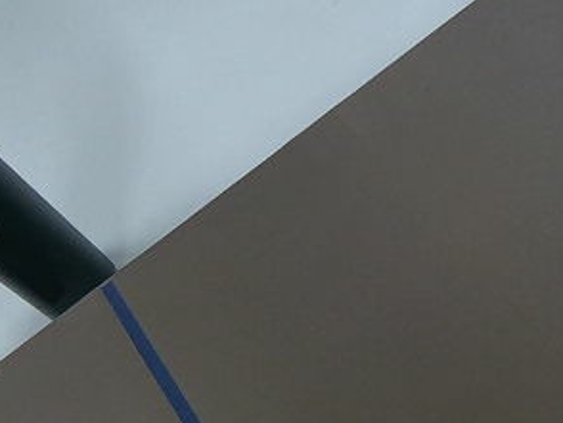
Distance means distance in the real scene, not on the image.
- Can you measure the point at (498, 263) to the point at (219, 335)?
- Around 189 millimeters, point to point.
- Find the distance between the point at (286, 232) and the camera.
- It's roughly 618 millimeters from the lens.
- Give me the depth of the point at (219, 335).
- About 592 millimeters from the camera.
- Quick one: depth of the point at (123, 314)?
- 629 millimeters.
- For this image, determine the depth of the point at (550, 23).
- The camera is 634 millimeters from the point at (550, 23).
